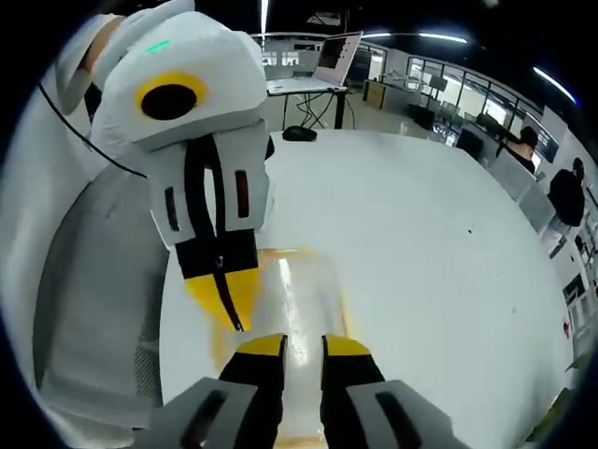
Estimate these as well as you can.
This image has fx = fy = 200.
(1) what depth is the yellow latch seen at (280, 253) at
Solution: Approximately 278 mm.
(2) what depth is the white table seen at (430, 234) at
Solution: Approximately 309 mm.
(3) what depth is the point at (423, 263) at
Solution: Approximately 271 mm.
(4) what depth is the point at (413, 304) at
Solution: Approximately 229 mm.
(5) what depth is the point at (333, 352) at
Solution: Approximately 89 mm.
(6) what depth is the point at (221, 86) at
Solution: Approximately 64 mm.
